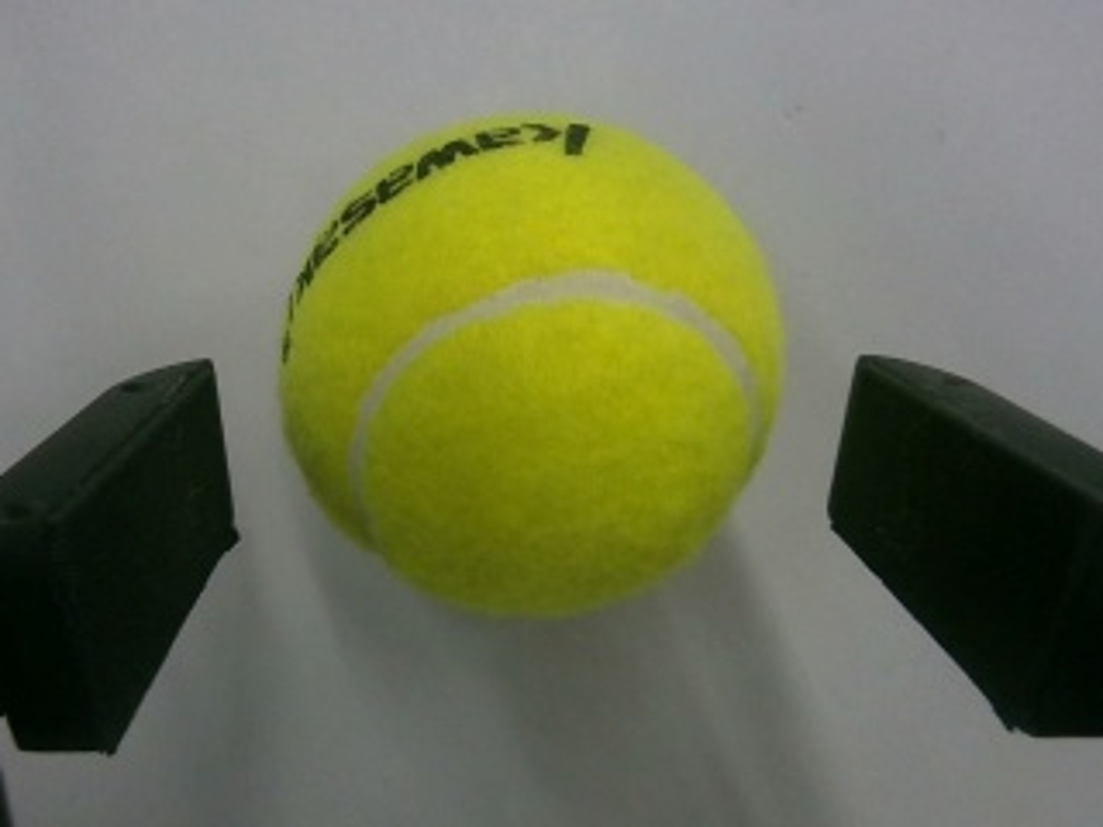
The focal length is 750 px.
Looking through the camera, the ball @ (532, 363) is about 7.3 cm away.
A grasp on the ball @ (532, 363) requires a jaw opening of about 5.7 cm.
